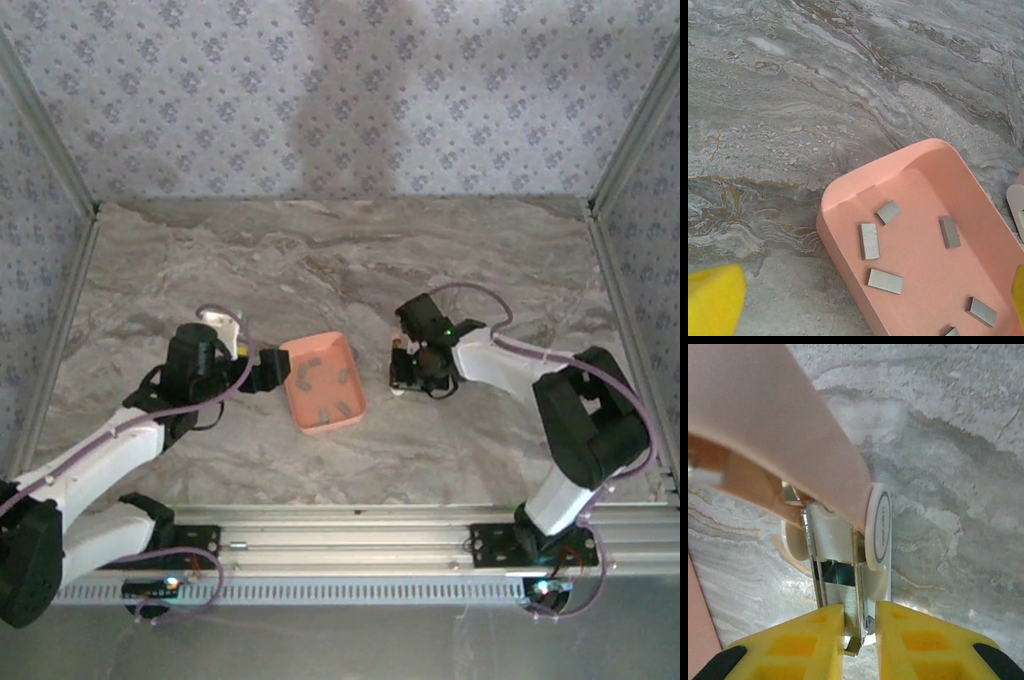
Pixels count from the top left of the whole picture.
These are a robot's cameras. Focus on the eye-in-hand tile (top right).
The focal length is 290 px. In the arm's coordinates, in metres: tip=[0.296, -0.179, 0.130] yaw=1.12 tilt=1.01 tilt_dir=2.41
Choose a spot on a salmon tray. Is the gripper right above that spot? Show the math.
Salmon tray: at (850, 199)
Going straight down, the gripper lands at: (807, 306)
Offset right in the picture ~ 0.024 m
Offset up in the picture ~ 0.078 m
Picture right, in the arm's axes = (cos(yaw), sin(yaw)) = (cos(1.12), sin(1.12)) = (0.436, 0.900)
Picture up, in the arm's axes = (-sin(yaw), cos(yaw)) = (-0.900, 0.436)
Move = offset right * picture right + offset up * picture up = 0.024 * (0.436, 0.900) + 0.078 * (-0.900, 0.436) = (-0.060, 0.056) m
Target = tip + move = (0.296, -0.179) + (-0.060, 0.056) = (0.236, -0.123) m
Distance to move = sqrt((-0.060)**2 + 0.056**2) = 0.082 m
Lined up (within 0.02 m)? 0.082 >= 0.02, so no
